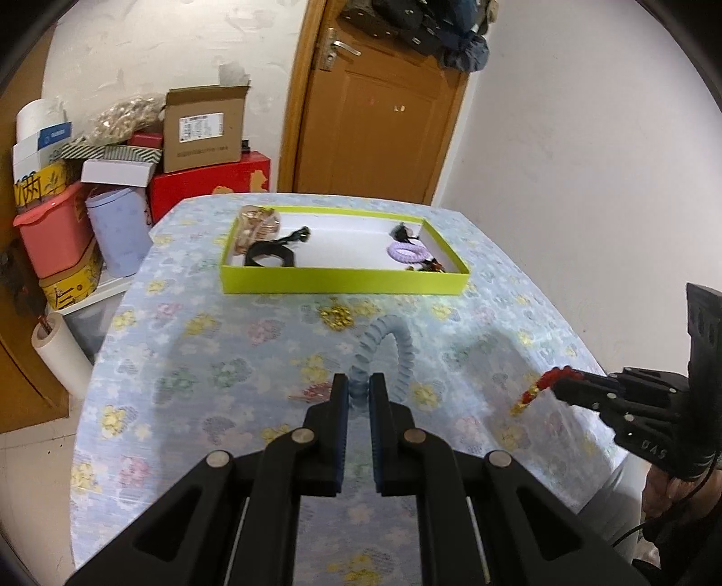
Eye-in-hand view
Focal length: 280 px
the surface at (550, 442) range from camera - 18.9 centimeters
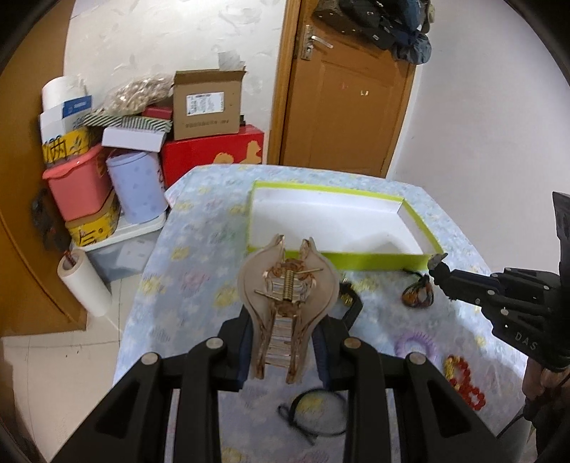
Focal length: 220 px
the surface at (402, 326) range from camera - 20.1 centimeters
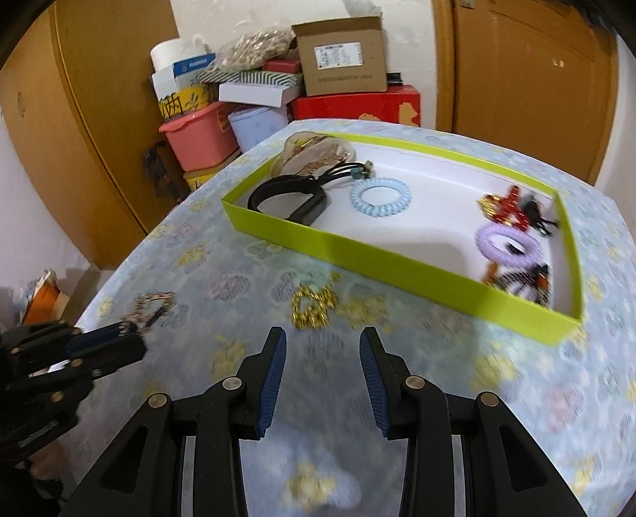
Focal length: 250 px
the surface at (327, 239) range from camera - 15.7 centimeters
